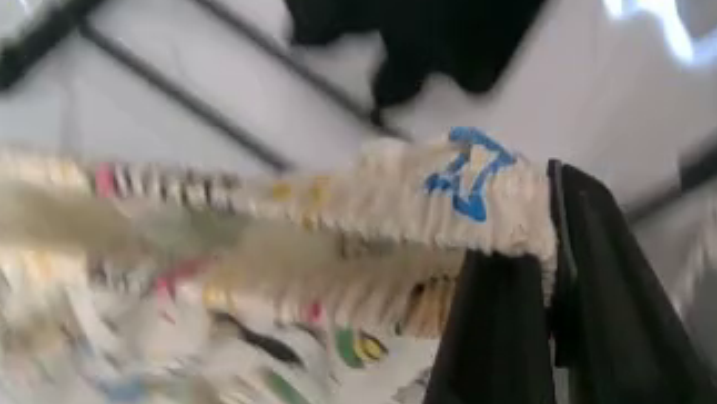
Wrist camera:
### Is the spot at column 529, row 136 nearer than 63 cm to the camera or not?
1. Yes
2. No
2

### Tell me if the spot at column 105, row 125 is farther away than the spot at column 640, row 134.
1. Yes
2. No
2

### Along the viewing direction, how far away is the spot at column 700, row 34?
1. 118.7 cm
2. 197.7 cm
3. 71.2 cm
1

### From the camera, how far is the spot at column 160, row 23?
1. 200.3 cm
2. 106.5 cm
2

### i need the depth for the spot at column 627, row 12
1. 120.7 cm
2. 205.9 cm
3. 351.2 cm
1

### How far is the spot at column 682, row 147 from where the picture was taken?
1. 78.5 cm
2. 52.3 cm
3. 117.9 cm
3

### The spot at column 640, row 134 from the spot at column 682, row 147, distance?
1. 8.4 cm
2. 14.7 cm
1

